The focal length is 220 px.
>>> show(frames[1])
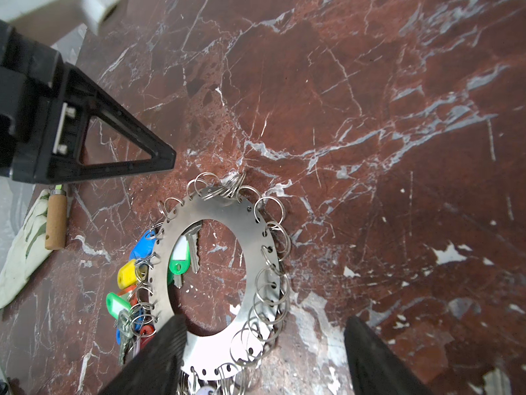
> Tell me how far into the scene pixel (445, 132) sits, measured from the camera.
Roughly 12.6 cm from the viewpoint.
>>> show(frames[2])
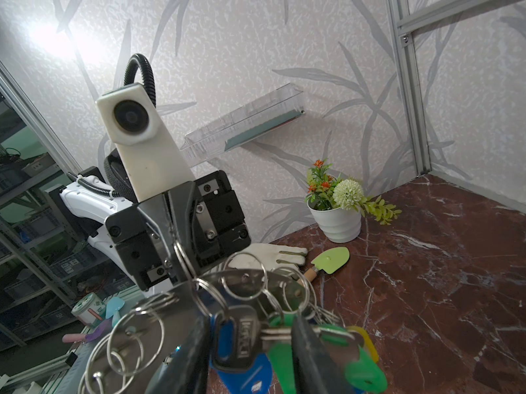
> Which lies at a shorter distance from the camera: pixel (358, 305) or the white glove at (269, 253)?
I'd say pixel (358, 305).
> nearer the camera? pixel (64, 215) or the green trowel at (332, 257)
I'd say pixel (64, 215).
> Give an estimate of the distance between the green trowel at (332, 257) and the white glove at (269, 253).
Around 19.4 cm.
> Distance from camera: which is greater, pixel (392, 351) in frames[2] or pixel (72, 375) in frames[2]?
Pixel (72, 375) in frames[2] sits farther back.
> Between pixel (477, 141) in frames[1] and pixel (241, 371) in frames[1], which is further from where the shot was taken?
That's pixel (241, 371) in frames[1].
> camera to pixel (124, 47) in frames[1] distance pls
About 39.3 cm.
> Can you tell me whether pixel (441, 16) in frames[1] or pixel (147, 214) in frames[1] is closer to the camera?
Pixel (441, 16) in frames[1] is the nearer one.
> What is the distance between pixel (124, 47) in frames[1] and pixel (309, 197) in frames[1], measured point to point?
That's roughly 44.1 cm.
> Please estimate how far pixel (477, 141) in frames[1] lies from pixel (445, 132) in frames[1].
I get 1.5 cm.
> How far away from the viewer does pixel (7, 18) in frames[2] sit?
The camera is 54.1 cm from pixel (7, 18) in frames[2].
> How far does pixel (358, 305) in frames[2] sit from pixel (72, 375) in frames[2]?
It comes to 81.5 cm.
